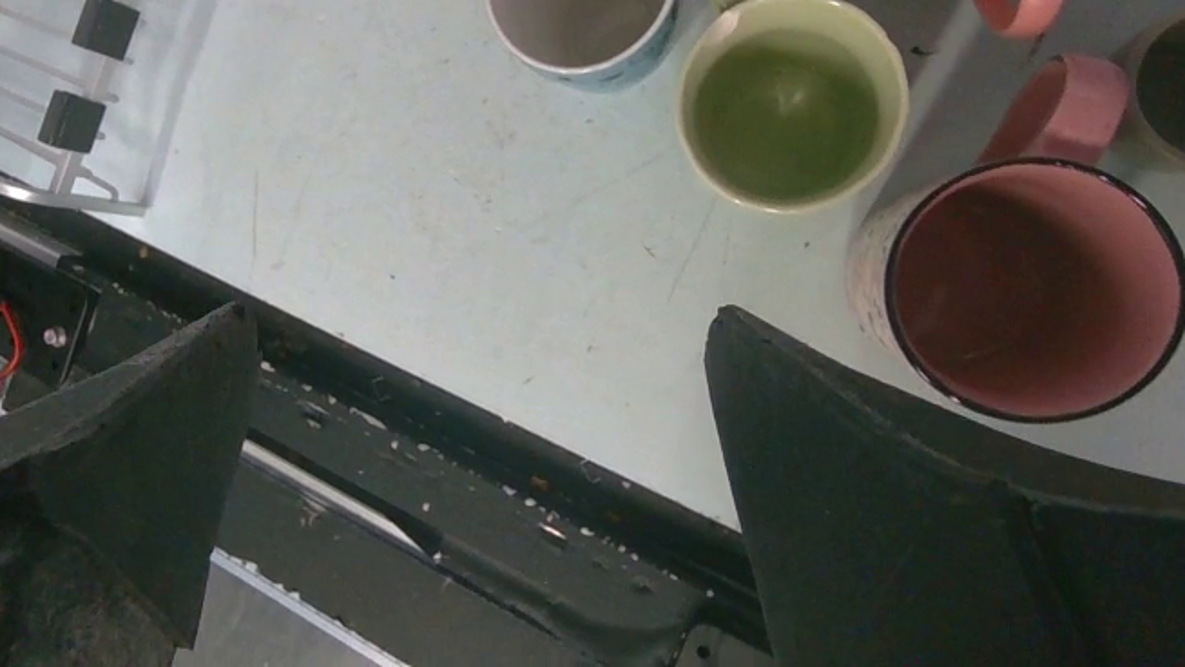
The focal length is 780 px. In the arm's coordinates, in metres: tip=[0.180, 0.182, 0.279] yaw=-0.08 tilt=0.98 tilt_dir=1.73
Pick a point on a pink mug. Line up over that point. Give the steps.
Pink mug: pixel (1017, 267)
Going straight down, the gripper lands at: (656, 288)
Gap right in the image ~ 0.163 m
Gap up in the image ~ 0.011 m
Image right, in the arm's axes = (cos(yaw), sin(yaw)) = (cos(-0.08), sin(-0.08)) = (0.997, -0.080)
Image up, in the arm's axes = (-sin(yaw), cos(yaw)) = (0.080, 0.997)
Move = gap right * image right + gap up * image up = 0.163 * (0.997, -0.080) + 0.011 * (0.080, 0.997) = (0.163, -0.002) m
Goal = tip + move = (0.180, 0.182) + (0.163, -0.002) = (0.343, 0.180) m
Distance to move = sqrt(0.163**2 + (-0.002)**2) = 0.163 m
Lined up already (within 0.02 m)? 0.163 >= 0.02, so no
